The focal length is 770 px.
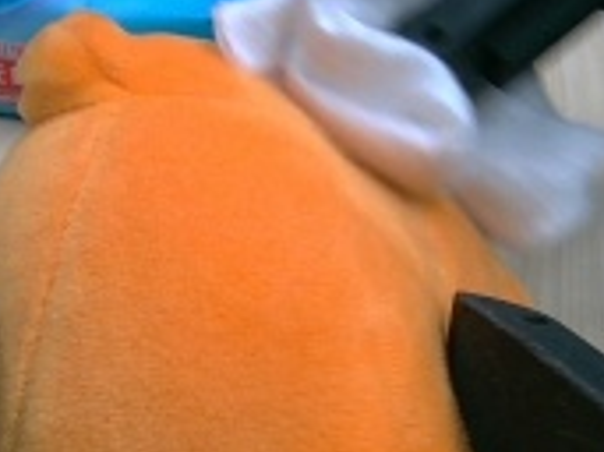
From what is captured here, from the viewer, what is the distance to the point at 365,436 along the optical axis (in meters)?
0.085

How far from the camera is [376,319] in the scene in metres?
0.093

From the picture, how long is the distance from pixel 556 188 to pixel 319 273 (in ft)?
0.229

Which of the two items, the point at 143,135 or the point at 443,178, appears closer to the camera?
the point at 143,135

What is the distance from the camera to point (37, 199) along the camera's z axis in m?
0.095

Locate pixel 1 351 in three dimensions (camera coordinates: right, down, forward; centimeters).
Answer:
(-3.5, 1.5, 8.5)

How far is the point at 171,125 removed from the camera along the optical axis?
0.329ft

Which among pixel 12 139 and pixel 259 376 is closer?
pixel 259 376

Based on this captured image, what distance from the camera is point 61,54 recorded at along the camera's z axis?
0.115m

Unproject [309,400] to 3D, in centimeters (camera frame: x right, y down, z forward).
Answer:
(0.1, 1.9, 8.5)

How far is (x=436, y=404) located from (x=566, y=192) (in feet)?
0.219

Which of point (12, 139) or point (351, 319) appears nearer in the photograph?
point (351, 319)

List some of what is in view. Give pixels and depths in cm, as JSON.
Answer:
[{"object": "orange plush toy", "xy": [234, 404], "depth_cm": 8.3}]

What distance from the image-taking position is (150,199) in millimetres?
93

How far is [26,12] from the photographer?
0.819ft

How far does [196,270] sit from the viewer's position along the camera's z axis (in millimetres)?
89

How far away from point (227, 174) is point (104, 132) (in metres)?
0.018

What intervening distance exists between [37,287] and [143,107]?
0.098ft
